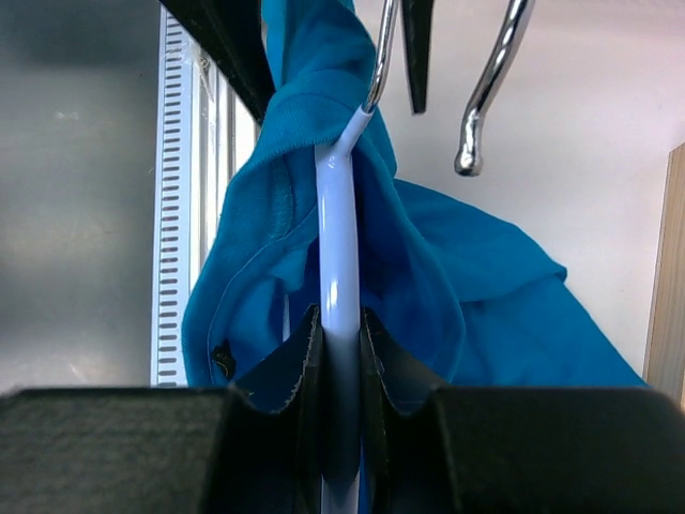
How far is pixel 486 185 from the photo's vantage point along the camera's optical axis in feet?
1.32

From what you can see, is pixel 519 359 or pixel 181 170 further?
pixel 181 170

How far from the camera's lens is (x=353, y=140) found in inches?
4.84

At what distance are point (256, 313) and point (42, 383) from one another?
0.37m

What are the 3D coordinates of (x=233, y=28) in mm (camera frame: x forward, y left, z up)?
(126, 34, 71)

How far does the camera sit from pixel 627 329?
0.37 m

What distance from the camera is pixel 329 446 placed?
114mm

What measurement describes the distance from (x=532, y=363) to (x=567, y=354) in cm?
4.4

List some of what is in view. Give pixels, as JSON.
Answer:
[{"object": "pale hanger", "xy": [340, 257]}]

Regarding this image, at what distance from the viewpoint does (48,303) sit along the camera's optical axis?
1.413 ft

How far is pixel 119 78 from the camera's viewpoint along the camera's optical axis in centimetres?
47.1

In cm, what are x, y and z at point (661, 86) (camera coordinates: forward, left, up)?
(40.1, -30.5, 17.0)

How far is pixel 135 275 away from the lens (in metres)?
0.43

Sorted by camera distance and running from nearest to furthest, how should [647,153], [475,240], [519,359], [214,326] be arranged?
[214,326]
[519,359]
[475,240]
[647,153]

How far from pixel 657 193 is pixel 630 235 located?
48 mm

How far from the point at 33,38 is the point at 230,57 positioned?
53.7 cm

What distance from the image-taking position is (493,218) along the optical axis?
0.37m

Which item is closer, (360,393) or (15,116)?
(360,393)
